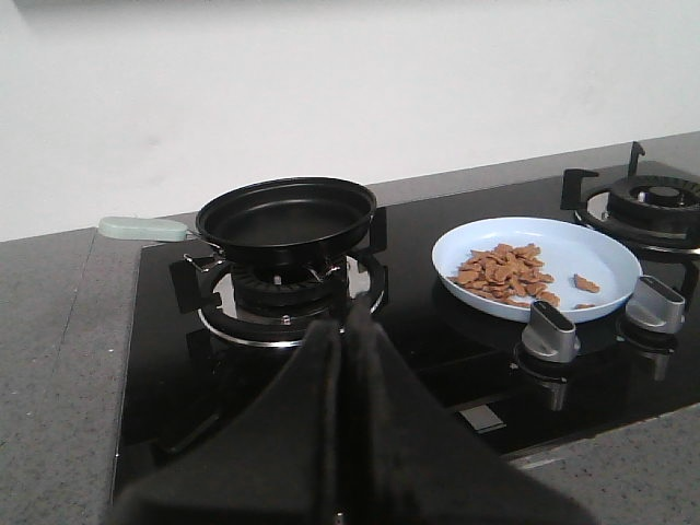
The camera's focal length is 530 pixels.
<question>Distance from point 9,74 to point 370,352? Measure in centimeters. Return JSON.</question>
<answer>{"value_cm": 67.7}</answer>
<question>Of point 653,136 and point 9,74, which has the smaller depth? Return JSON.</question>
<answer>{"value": "point 9,74"}</answer>
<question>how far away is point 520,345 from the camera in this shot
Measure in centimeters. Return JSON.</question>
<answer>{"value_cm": 42.7}</answer>
